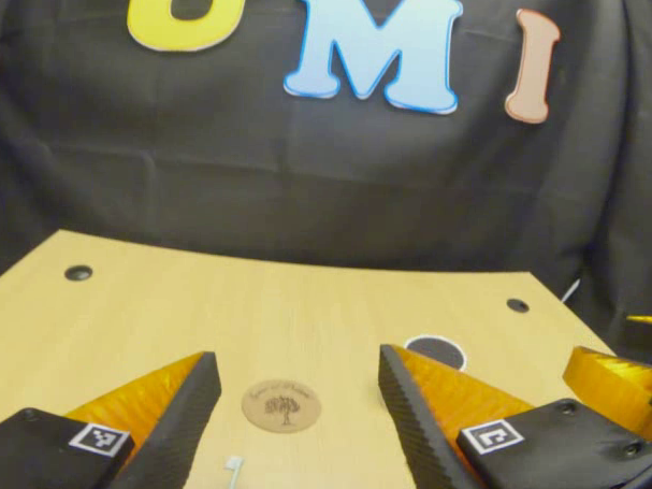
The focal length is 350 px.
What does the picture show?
A gripper with two orange and black fingers is over a light wooden table holding a round brown disc with a tree design, in front of a black cloth with colourful letters on it.

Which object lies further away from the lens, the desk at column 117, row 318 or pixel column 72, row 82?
Pixel column 72, row 82.

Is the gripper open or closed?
The gripper is open.

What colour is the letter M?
The letter M is light blue with a darker blue edge.

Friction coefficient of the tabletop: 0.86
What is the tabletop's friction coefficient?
It is 0.86.

